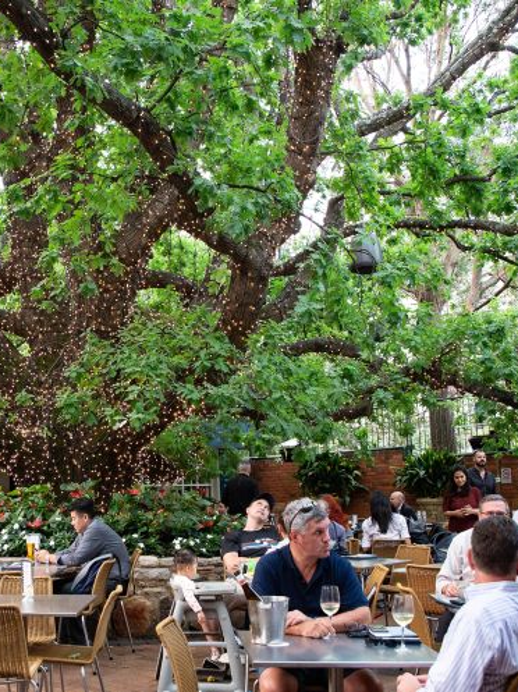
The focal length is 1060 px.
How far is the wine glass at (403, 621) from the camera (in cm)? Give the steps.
Endpoints: (401, 589), (403, 645)
Physical size ≈ 26.3 cm
Apparent size = √((403 − 401)² + (645 − 589)²) = 56 px
Distance from the camera = focal length × physical size / apparent size = 1060 × 26.3 / 56 = 497.8 cm
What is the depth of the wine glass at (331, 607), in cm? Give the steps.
Endpoints: (331, 585), (331, 625)
Physical size ≈ 19.3 cm
Apparent size = 625 − 585 = 40 px
Distance from the camera = focal length × physical size / apparent size = 1060 × 19.3 / 40 = 511.4 cm
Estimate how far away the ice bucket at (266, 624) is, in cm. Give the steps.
Endpoints: (269, 595), (269, 645)
Physical size ≈ 22.8 cm
Apparent size = 645 − 595 = 50 px
Distance from the camera = focal length × physical size / apparent size = 1060 × 22.8 / 50 = 483.4 cm
